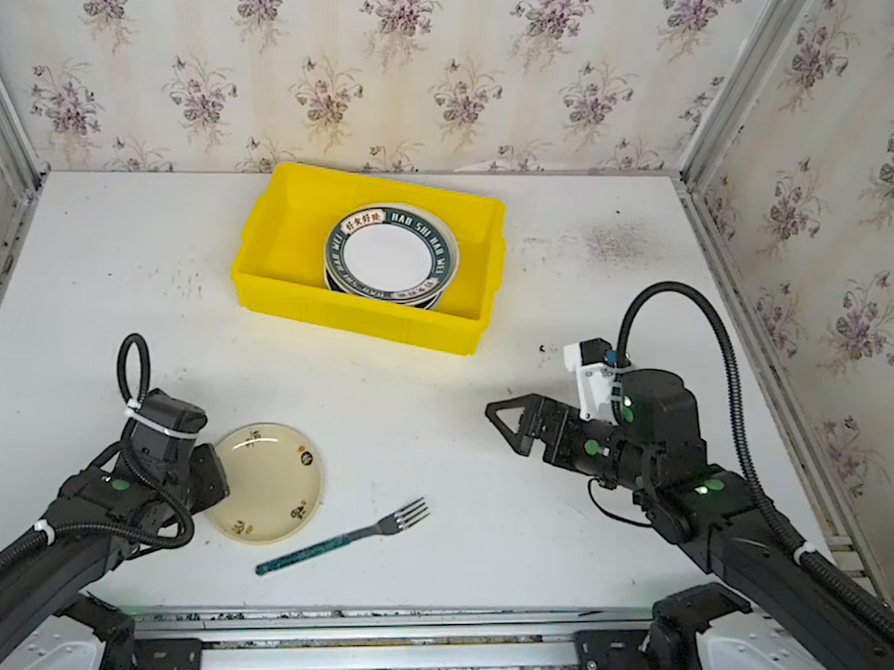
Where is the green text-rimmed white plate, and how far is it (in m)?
(408, 255), 1.051 m
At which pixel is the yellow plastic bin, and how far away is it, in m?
(278, 268), 1.119 m
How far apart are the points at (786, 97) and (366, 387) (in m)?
0.771
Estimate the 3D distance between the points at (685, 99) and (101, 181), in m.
1.021
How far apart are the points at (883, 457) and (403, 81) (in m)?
0.841
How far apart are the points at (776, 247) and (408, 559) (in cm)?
74.5
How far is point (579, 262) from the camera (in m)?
1.129
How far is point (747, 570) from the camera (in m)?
0.559
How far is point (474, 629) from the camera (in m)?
0.781
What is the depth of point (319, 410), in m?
0.956
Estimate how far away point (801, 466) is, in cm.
92.8
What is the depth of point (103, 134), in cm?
122.2
